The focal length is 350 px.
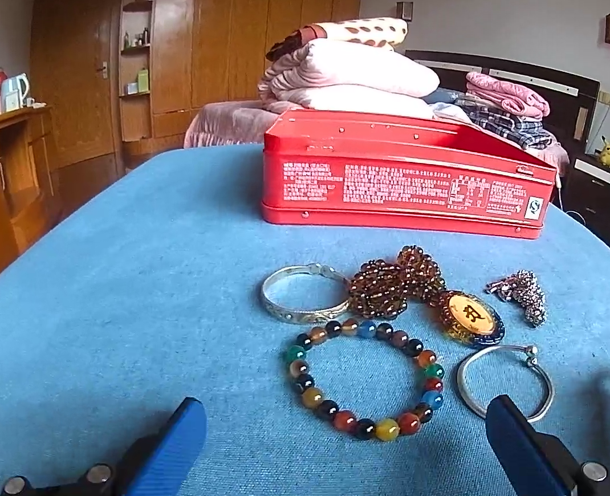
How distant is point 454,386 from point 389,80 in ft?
4.49

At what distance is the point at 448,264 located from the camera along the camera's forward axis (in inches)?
8.54

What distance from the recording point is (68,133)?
2.96m

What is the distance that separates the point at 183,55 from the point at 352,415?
356.1 cm

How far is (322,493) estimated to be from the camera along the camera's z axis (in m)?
0.09

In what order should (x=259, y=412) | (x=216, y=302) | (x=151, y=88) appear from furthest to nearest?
(x=151, y=88)
(x=216, y=302)
(x=259, y=412)

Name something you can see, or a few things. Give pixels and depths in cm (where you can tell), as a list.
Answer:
- gold oval pendant (472,319): 15.5 cm
- thin silver bangle (504,380)
- engraved silver bangle (304,300)
- blue table (61,354): 13.9 cm
- open red tin (403,183): 24.8 cm
- sparkly chain (520,295)

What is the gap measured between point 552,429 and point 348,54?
1298 mm

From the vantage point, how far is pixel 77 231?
27.0 cm

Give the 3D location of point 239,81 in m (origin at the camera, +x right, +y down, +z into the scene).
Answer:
(-0.700, -1.704, 3.258)

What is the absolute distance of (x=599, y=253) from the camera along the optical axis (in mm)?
252

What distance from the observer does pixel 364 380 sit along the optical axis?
0.13 meters

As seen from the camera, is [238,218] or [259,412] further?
[238,218]

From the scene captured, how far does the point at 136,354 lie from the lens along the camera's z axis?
0.14 metres

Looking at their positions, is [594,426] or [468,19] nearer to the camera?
[594,426]

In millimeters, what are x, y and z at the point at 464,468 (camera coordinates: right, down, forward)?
(53, 74, 93)

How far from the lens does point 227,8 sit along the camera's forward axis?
2813 millimetres

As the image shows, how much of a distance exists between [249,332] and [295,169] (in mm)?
131
